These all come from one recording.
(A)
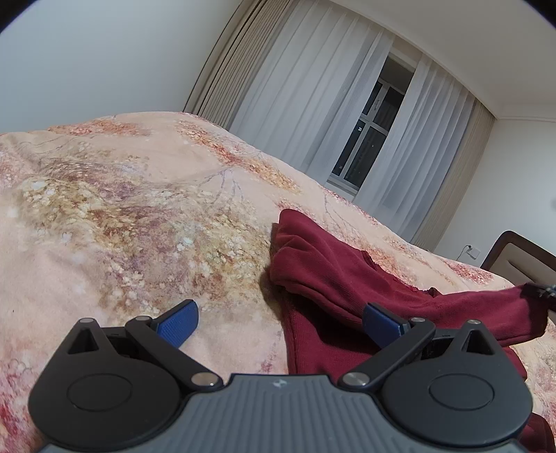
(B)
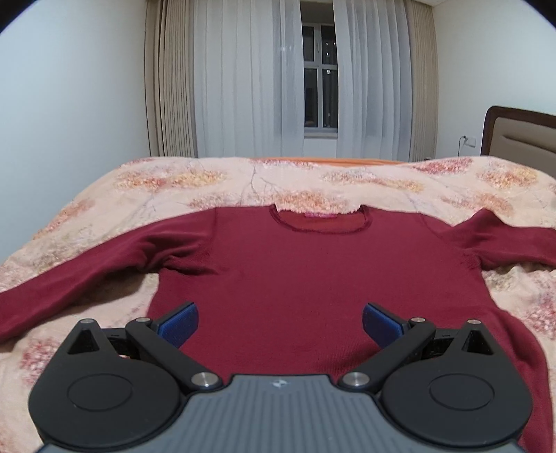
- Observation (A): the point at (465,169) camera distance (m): 2.36
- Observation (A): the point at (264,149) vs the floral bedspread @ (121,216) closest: floral bedspread @ (121,216)
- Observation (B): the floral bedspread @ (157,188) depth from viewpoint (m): 0.52
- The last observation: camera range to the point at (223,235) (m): 0.37
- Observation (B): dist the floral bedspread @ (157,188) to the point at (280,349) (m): 0.48
